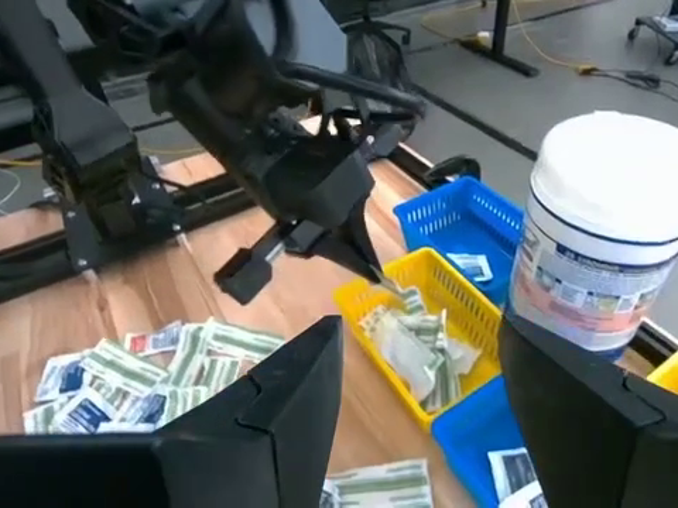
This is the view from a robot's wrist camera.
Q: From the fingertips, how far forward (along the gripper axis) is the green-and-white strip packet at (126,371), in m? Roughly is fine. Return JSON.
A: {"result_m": 0.26}
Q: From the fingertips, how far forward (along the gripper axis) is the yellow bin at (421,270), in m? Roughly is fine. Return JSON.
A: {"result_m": 0.33}
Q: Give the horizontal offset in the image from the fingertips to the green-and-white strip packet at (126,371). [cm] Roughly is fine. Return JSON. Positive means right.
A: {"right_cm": -25}
